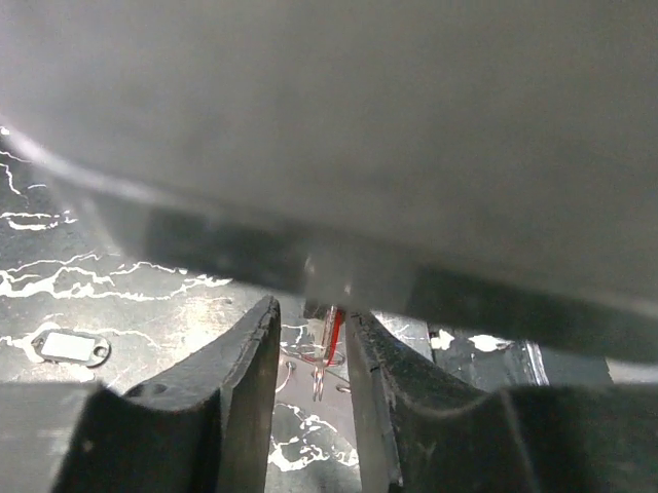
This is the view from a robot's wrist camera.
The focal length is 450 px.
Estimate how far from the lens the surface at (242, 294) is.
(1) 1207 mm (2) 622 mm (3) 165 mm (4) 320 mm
4
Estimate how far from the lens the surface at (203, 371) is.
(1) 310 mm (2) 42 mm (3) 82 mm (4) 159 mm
3
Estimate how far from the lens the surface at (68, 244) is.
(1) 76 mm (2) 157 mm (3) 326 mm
3
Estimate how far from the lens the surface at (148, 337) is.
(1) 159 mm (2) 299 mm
2
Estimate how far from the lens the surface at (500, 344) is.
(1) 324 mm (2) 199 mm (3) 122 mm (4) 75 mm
1
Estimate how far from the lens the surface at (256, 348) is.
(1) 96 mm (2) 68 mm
1
